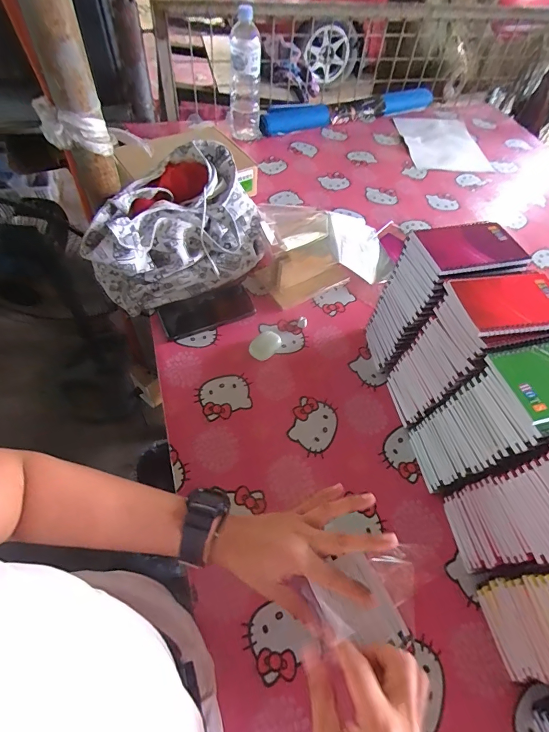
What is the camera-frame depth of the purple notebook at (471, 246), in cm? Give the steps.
Edges: (412, 232), (530, 258)
Actual size across the line of sight ≈ 15.8 cm
Size in pixels = sqrt((530 - 412)^2 + (258 - 232)^2) = 121 px
Focal length ≈ 370 px
Distance = focal length * actual size / size in pixels = 370 * 15.8 / 121 = 48.3 cm
